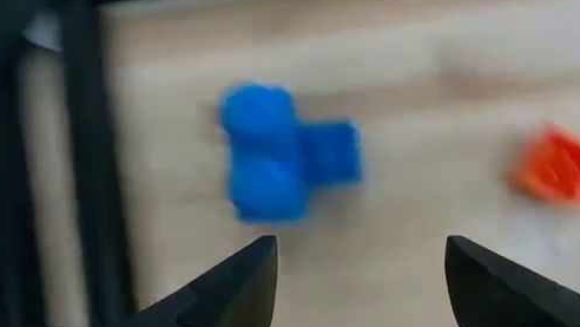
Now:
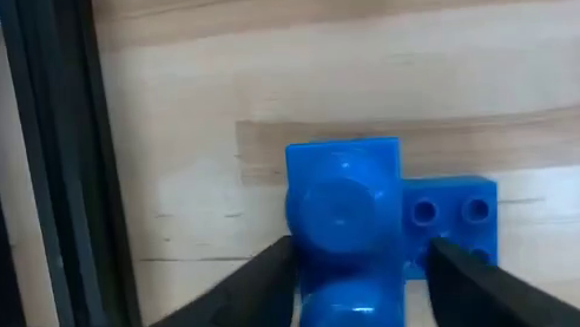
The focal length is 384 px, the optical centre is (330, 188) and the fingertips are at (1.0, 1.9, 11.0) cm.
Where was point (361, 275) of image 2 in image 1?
[269, 156]
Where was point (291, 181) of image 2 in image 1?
[225, 104]
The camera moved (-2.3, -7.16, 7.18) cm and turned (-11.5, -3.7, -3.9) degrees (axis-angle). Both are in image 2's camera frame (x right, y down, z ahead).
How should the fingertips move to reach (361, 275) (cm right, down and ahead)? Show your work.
Match in image 1: (269, 156)
Lens distortion: small
Corrected for the turn = (269, 156) rotated by (11.5, 3.7, 3.9) degrees = (297, 73)
Shift in y = 73 - 275 = -202 px
Pixels from centre = 73 - 188 = -115 px
Depth = (focal length * move down - pixels from centre * move ahead) / shift = (384 * (-7.16) - (-115) * 7.18) / (-202) = (-2749.44 - (-825.7)) / (-202) = -1923.74 / (-202) = 9.5 cm
Right of the camera = (x - centre x) * depth / focal length = (361 - 330) * 9.5 / 384 = 0.8 cm
Down from the camera = (y - centre y) * depth / focal length = (275 - 188) * 9.5 / 384 = 2.2 cm
Offset = (right, down, depth) - fingertips = (0.8, 2.2, 9.5) - (1.0, 1.9, 11.0) = (-0.2, 0.3, -1.5) cm
Would closing now pinch that exact spot? yes
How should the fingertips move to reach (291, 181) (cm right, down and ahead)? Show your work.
Match in image 1: (225, 104)
Lens distortion: small
Corrected for the turn = (225, 104) rotated by (11.5, 3.7, 3.9) degrees = (254, 14)
Shift in y = 14 - 181 = -167 px
Pixels from centre = 14 - 188 = -174 px
Depth = (focal length * move down - pixels from centre * move ahead) / shift = (384 * (-7.16) - (-174) * 7.18) / (-167) = (-2749.44 - (-1249.32)) / (-167) = -1500.12 / (-167) = 9.0 cm
Right of the camera = (x - centre x) * depth / focal length = (291 - 330) * 9.0 / 384 = -0.9 cm
Down from the camera = (y - centre y) * depth / focal length = (181 - 188) * 9.0 / 384 = -0.2 cm
Offset = (right, down, depth) - fingertips = (-0.9, -0.2, 9.0) - (1.0, 1.9, 11.0) = (-1.9, -2.1, -2.0) cm
Would closing now pinch that exact spot? no
